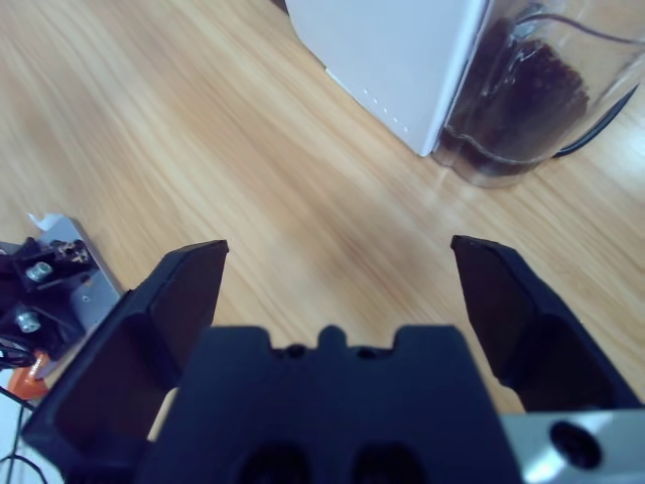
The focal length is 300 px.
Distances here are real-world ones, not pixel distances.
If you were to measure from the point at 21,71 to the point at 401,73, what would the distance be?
1.445 ft

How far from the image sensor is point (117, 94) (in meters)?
0.301

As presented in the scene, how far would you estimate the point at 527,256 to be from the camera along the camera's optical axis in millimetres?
227

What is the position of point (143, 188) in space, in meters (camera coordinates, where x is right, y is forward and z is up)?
(-0.174, 0.278, 0.064)

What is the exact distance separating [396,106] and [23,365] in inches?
14.19

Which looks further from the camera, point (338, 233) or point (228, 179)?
point (228, 179)

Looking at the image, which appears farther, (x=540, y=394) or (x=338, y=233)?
(x=338, y=233)

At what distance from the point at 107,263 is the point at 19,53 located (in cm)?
30.9

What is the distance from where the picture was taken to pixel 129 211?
0.905ft

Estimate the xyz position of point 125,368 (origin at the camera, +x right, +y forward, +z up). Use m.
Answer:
(-0.048, 0.070, -0.026)

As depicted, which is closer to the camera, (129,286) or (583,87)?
(583,87)

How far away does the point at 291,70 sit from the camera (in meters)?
0.279

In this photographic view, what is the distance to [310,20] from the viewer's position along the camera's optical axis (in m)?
0.234

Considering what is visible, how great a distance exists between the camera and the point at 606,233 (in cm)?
22.2

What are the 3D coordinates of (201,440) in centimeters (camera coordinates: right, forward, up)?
(-1.8, 4.2, -2.6)

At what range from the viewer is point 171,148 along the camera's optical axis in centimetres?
28.1

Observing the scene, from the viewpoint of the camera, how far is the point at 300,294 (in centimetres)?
24.4

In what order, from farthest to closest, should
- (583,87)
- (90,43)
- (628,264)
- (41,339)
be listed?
1. (90,43)
2. (41,339)
3. (628,264)
4. (583,87)

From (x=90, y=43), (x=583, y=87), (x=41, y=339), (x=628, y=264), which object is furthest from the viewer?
(x=90, y=43)

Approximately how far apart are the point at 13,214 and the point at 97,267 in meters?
0.134

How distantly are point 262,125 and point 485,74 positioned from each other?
7.42 inches

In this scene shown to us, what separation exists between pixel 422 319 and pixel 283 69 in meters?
0.257

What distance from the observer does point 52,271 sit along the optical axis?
0.791 feet
